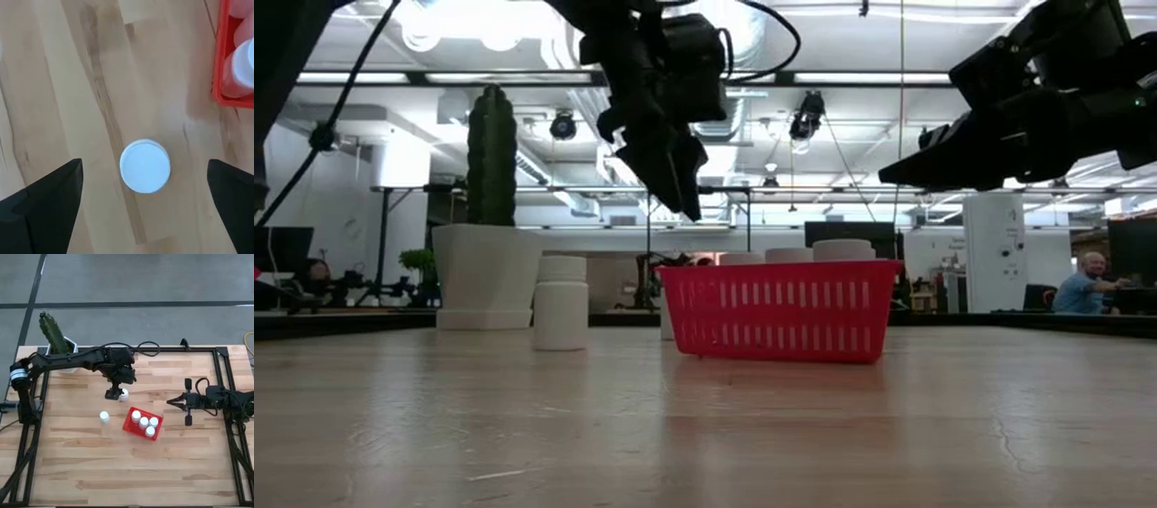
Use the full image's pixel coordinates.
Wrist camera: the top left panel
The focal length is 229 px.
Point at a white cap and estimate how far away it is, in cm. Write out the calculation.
Location: (144, 167)
Endpoints: (119, 166), (170, 166)
Span in the image = 170 − 119 = 51 px
Real span ≈ 3.6 cm
Distance = focal length × real span / span in the image = 229 × 3.6 / 51 = 16.2 cm
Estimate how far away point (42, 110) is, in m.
0.240
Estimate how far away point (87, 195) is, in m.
0.235
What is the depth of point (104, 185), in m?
0.234
